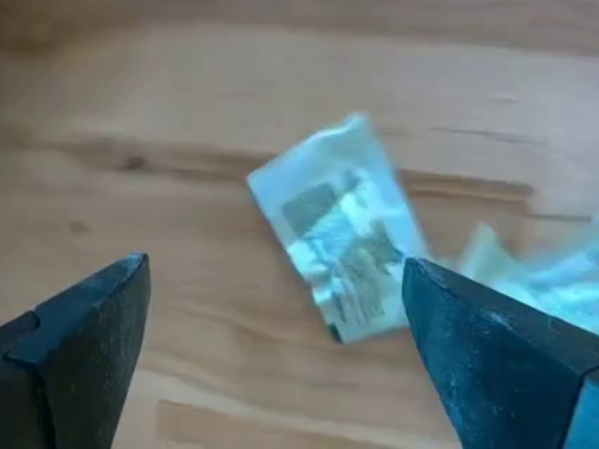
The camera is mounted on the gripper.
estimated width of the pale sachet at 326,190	35mm
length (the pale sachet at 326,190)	59mm
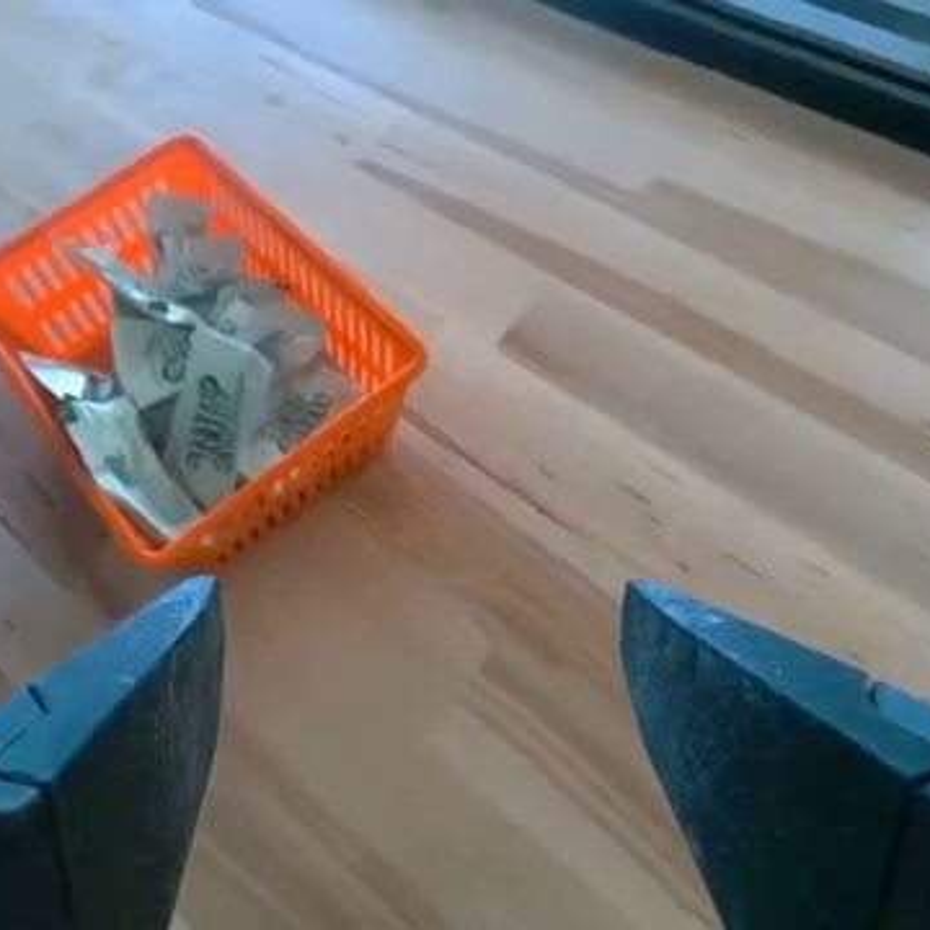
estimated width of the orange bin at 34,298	113mm
